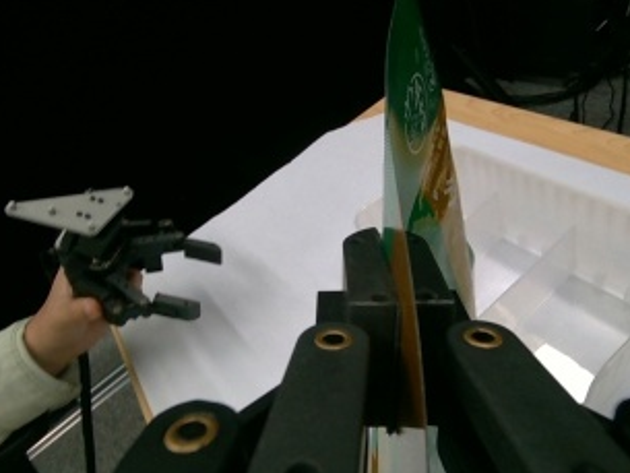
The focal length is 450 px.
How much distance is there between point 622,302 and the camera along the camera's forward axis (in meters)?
0.35

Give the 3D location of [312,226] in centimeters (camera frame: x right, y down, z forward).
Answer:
(-0.2, -1.3, 56.4)

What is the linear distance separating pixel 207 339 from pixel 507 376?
47.1cm

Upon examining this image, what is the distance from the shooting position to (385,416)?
0.08 metres

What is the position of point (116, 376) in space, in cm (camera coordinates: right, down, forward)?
(-60.3, 42.9, 141.1)

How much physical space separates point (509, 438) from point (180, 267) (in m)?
0.58

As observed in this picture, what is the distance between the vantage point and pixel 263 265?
1.797 ft

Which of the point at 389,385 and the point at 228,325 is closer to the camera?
the point at 389,385

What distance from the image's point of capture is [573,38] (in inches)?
60.04

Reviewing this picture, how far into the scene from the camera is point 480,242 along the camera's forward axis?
16.71 inches

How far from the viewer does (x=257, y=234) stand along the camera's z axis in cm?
59.3

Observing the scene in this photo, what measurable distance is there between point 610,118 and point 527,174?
1.39m

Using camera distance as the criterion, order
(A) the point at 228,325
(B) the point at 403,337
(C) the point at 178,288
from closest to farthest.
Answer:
(B) the point at 403,337
(A) the point at 228,325
(C) the point at 178,288

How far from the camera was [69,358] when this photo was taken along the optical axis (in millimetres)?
463

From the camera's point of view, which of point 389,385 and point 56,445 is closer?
point 389,385

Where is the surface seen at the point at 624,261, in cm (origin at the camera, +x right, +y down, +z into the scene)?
(23.7, 1.9, 32.7)

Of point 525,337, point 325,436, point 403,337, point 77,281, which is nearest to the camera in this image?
point 325,436

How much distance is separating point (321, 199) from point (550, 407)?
546 mm

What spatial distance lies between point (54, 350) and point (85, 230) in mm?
140

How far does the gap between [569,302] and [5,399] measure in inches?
20.50

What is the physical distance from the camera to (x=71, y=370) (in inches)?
19.11

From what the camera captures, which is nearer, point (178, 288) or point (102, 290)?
point (102, 290)

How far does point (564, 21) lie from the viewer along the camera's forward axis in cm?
150.0
